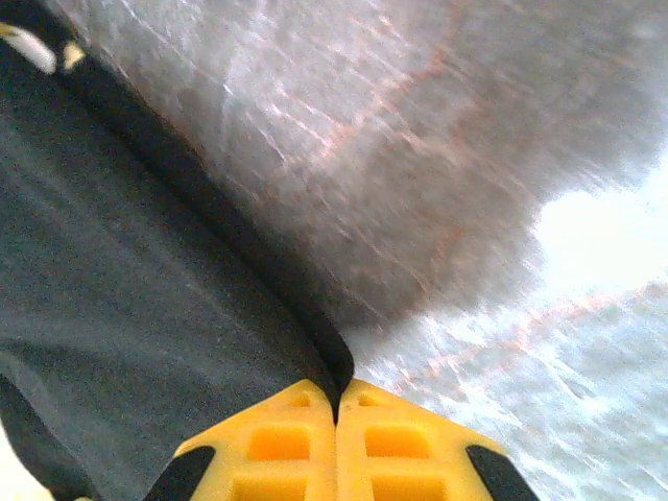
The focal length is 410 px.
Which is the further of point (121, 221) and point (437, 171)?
point (121, 221)

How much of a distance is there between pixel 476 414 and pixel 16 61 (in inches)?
5.59

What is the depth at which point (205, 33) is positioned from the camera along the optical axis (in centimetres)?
7.1

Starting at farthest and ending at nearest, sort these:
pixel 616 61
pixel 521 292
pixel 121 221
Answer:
pixel 121 221 → pixel 521 292 → pixel 616 61

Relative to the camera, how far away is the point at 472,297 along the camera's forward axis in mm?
87

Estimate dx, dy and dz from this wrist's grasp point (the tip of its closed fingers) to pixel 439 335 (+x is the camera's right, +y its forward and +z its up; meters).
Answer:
(0.024, 0.005, 0.014)

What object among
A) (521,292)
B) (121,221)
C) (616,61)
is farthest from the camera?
(121,221)

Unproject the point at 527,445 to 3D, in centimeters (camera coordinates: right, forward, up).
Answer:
(5.3, 11.4, -5.6)

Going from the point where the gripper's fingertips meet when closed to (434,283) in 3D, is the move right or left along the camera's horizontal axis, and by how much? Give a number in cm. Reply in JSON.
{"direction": "right", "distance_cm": 2.0}

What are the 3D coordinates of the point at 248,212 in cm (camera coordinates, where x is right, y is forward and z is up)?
(-2.1, 9.5, 0.8)

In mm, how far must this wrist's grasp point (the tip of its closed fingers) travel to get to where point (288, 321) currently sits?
27

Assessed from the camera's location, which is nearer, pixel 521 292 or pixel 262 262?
pixel 521 292

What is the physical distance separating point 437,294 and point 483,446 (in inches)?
1.33

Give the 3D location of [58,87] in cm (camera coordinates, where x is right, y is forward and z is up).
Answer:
(-6.3, 9.1, 3.6)

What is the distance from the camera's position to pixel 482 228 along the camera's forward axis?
7.6 cm

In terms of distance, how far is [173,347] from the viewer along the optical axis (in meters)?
0.128

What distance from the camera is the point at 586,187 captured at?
64mm

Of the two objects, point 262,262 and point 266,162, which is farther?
point 262,262

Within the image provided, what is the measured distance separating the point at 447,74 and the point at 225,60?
39 mm

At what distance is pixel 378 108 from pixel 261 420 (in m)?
0.058

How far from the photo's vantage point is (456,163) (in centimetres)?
7.0

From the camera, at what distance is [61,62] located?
0.087 m

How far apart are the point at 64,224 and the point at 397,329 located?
0.311 ft

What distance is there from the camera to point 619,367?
0.085m

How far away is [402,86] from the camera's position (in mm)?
65

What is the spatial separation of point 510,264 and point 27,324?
0.164 metres

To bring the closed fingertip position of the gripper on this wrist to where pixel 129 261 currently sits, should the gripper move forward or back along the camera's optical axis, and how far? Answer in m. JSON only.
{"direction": "forward", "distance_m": 0.018}
